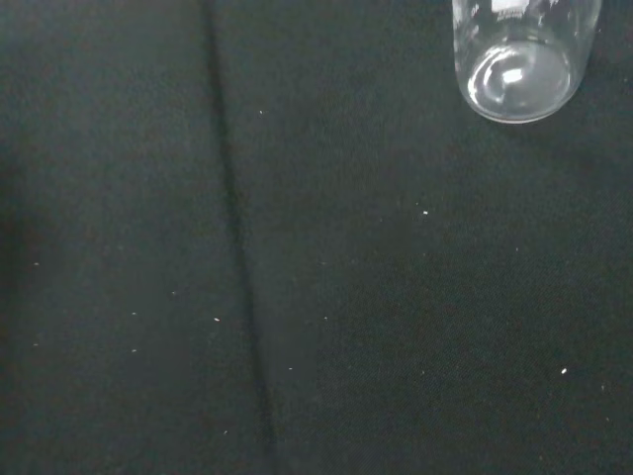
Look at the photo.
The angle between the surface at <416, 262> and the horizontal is 0 degrees.
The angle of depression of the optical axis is 63 degrees.
